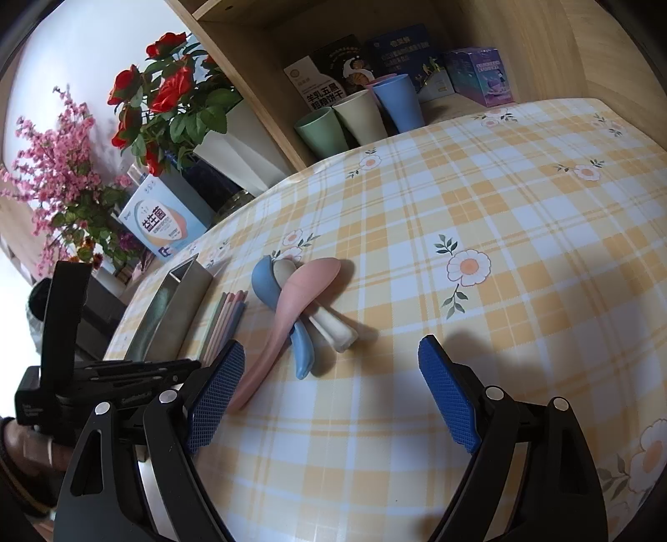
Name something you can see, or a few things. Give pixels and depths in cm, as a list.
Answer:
- wooden shelf [258,62]: 32.7 cm

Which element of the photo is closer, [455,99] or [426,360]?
[426,360]

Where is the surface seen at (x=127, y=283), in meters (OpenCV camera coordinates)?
(-1.098, 0.034, 1.092)

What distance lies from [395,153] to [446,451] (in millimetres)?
326

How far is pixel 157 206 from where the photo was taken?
0.57 m

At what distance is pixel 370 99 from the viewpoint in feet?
1.12

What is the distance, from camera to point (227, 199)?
2.293 feet

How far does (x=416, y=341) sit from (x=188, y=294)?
0.28 metres

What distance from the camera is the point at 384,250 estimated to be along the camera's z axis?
0.651 ft

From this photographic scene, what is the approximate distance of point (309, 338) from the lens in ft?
0.55

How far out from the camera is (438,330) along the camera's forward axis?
13.4 centimetres

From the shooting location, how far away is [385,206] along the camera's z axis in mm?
238

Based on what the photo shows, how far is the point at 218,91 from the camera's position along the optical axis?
0.878 ft

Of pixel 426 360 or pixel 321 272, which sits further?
pixel 321 272

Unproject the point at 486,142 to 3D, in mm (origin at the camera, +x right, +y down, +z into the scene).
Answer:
(180, -154, 224)

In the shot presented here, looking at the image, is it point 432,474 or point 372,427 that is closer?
point 432,474

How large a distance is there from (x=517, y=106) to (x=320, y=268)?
0.37m

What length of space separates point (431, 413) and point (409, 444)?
1.9 cm
